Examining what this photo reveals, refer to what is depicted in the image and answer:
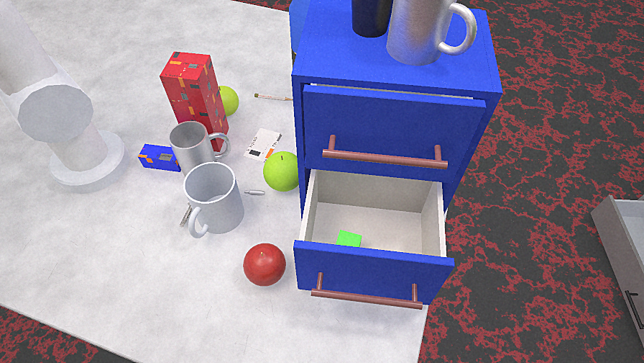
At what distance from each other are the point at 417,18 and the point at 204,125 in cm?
48.6

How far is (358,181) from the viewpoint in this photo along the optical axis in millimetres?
689

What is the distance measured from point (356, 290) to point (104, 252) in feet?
1.466

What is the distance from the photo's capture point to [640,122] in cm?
187.1

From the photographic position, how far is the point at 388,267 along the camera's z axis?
0.549 m

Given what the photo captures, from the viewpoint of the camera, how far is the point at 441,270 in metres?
0.535

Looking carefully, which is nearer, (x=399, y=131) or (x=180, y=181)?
(x=399, y=131)

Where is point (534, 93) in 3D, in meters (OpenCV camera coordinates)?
(1.054, -0.437, 1.987)

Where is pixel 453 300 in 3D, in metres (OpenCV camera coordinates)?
(0.448, 0.407, 1.368)

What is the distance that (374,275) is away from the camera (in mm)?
575

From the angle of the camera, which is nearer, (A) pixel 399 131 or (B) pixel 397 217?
(A) pixel 399 131

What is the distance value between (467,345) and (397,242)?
0.784 m

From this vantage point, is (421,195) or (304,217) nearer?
(304,217)

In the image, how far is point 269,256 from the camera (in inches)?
25.02

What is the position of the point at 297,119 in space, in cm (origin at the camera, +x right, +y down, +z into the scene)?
(-3.2, -8.3, 53.1)

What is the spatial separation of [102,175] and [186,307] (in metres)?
0.315

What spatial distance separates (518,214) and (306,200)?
125.0 centimetres

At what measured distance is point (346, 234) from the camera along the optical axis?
0.672 metres

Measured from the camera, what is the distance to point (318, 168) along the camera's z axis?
1.946ft

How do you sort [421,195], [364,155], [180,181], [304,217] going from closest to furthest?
[364,155] < [304,217] < [421,195] < [180,181]

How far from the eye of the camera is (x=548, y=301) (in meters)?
1.368

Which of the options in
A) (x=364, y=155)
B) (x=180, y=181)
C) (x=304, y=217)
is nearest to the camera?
(x=364, y=155)

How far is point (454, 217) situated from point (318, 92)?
123.2 cm
